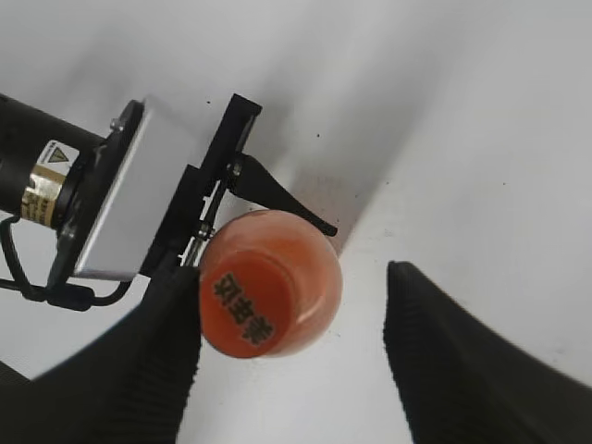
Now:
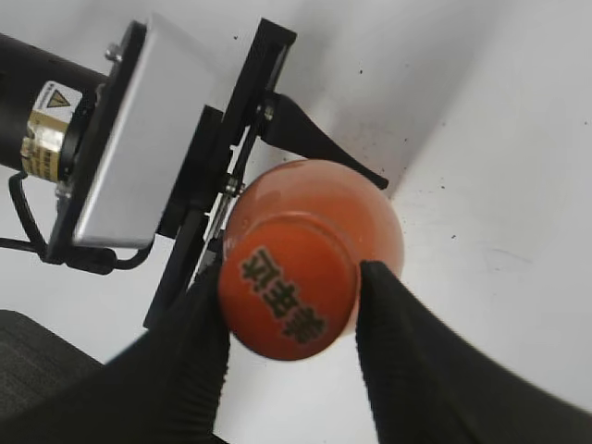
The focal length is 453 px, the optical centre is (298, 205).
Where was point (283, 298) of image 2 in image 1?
[243, 309]
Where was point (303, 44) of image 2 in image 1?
[267, 114]
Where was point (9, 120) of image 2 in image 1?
[14, 172]
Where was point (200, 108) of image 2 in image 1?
[183, 167]
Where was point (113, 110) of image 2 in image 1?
[114, 169]
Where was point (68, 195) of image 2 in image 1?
[72, 235]
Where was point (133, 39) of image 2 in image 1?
[133, 115]
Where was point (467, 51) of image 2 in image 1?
[407, 122]
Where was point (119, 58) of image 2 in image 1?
[121, 129]
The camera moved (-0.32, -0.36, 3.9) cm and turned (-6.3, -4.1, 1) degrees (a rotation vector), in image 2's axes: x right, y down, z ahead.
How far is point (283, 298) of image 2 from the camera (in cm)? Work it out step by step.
Same point in image 1: (243, 309)
Lens distortion: small
Corrected for the turn = (243, 309) rotated by (6.3, 4.1, -1) degrees = (278, 258)
Shift in y = 258 − 298 = -40 px
Pixels from centre = 258 − 205 = 53 px
Depth = (focal length × move down − pixels from centre × move ahead) / shift = (453 × (-0.36) − 53 × 3.9) / (-40) = (-163.08 − 206.7) / (-40) = -369.78 / (-40) = 9.2 cm
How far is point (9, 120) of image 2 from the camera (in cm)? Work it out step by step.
Same point in image 1: (14, 172)
Lens distortion: small
Corrected for the turn = (14, 172) rotated by (6.3, 4.1, -1) degrees = (53, 128)
Shift in x = 53 − 9 = 44 px
Pixels from centre = 53 − 298 = -245 px
Depth = (focal length × move right − pixels from centre × move ahead) / shift = (453 × (-0.32) − (-245) × 3.9) / 44 = (-144.96 − (-955.5)) / 44 = 810.54 / 44 = 18.4 cm
